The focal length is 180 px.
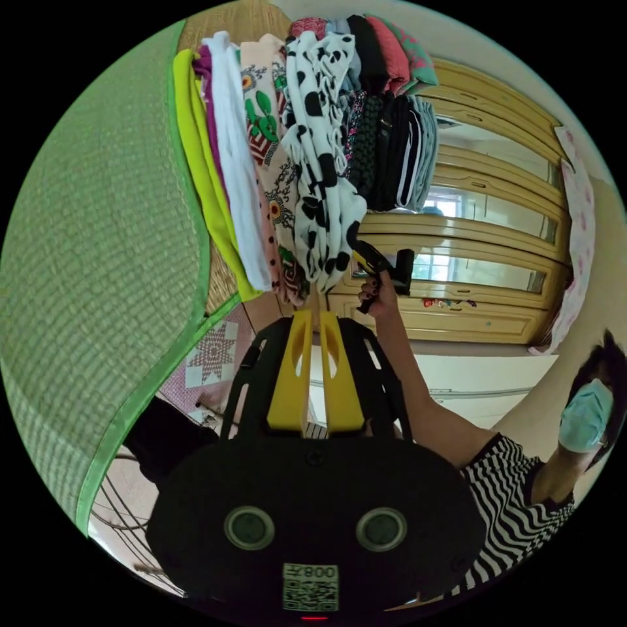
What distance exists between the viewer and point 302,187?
0.430 ft

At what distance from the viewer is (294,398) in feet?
0.232

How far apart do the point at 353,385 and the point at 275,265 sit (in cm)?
12.2

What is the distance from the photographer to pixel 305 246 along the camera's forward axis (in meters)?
0.151

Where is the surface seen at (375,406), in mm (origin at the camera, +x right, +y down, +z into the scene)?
(24, 35, 67)

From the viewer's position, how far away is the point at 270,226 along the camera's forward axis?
13.6 cm

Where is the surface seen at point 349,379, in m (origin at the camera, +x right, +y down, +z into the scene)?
(0.014, 0.026, 0.078)

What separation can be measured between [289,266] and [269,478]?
0.496 feet

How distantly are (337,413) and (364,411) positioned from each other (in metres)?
0.011

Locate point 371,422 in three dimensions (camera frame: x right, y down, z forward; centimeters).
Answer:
(2.1, 3.9, 6.2)

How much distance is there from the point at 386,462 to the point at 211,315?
0.164 meters

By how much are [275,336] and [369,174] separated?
18.22 inches

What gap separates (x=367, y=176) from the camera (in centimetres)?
35.3

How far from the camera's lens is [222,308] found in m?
0.159

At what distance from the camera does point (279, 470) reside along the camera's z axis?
0.140 ft

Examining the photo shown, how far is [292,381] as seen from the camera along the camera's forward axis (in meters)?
0.078

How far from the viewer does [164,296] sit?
10.3 centimetres

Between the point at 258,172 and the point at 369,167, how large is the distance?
0.388 m
